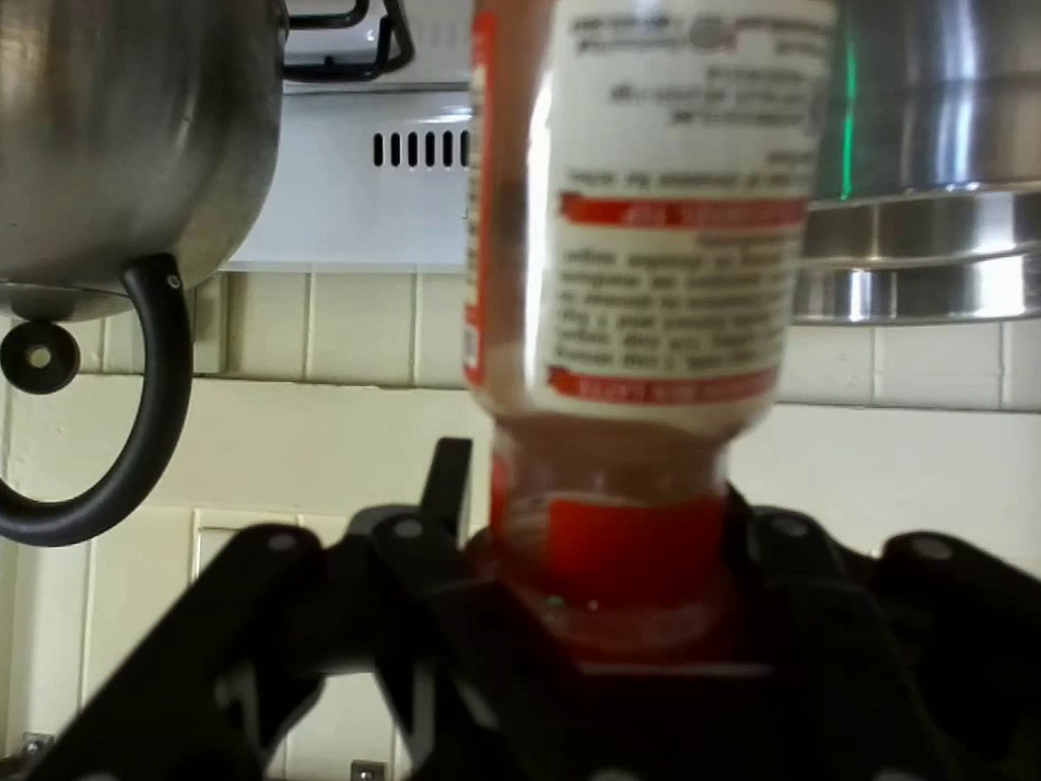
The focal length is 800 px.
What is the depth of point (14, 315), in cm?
32.5
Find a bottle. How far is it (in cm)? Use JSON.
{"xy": [651, 100], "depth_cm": 9.3}
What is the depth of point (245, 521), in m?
0.617
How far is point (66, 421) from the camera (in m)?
0.630
